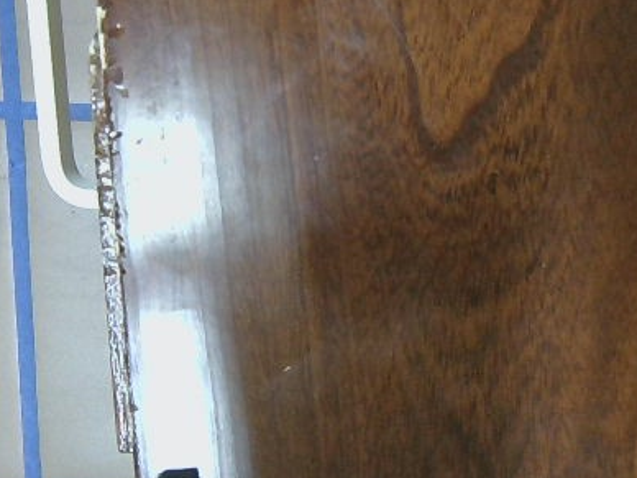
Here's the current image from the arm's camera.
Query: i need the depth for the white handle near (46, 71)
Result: I'd say 282 millimetres.
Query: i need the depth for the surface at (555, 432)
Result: I'd say 243 millimetres.
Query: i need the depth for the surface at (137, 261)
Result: I'd say 237 millimetres.
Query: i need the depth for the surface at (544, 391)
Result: I'd say 240 millimetres.
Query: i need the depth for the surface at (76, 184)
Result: I'd say 290 millimetres.
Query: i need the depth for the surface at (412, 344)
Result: I'd say 239 millimetres.
